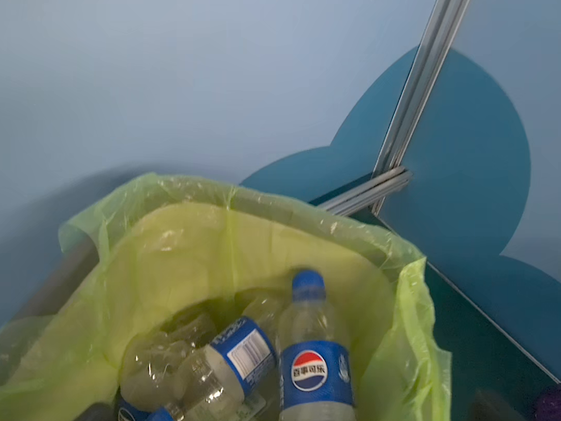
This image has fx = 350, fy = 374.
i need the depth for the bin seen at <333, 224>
27 cm
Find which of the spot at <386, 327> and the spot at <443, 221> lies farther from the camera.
The spot at <443, 221>
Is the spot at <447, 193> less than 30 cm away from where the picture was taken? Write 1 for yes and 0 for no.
0
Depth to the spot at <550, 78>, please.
44 cm
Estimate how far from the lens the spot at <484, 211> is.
58 cm
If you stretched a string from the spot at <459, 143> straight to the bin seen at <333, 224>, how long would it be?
42 cm
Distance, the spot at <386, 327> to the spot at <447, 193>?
44 cm
